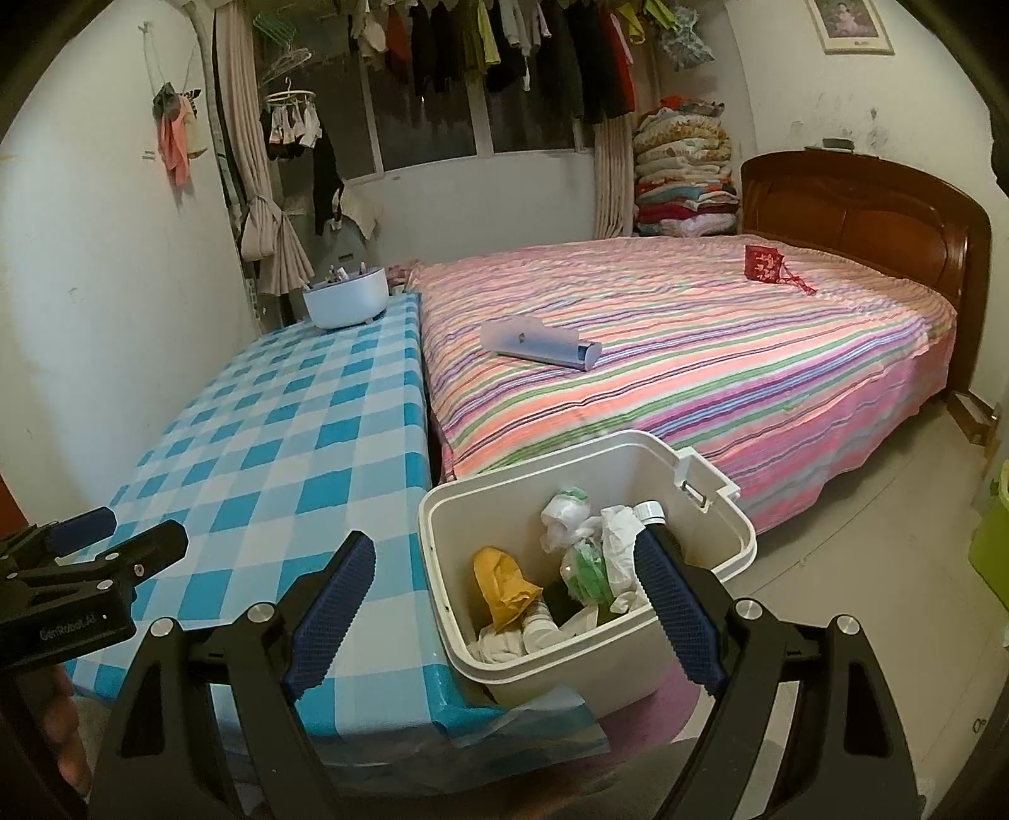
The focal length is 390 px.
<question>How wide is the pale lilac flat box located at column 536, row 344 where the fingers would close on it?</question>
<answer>4.8 cm</answer>
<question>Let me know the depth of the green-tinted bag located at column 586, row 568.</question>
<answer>28.3 cm</answer>
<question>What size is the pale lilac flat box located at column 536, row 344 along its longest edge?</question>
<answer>16.6 cm</answer>
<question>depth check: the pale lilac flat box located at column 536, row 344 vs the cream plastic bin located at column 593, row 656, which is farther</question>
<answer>the pale lilac flat box</answer>
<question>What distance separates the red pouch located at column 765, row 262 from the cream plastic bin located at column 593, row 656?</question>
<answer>105.5 cm</answer>
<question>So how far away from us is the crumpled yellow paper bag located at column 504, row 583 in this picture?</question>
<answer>31.8 cm</answer>
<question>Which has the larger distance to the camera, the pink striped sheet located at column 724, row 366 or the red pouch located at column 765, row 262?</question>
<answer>the red pouch</answer>
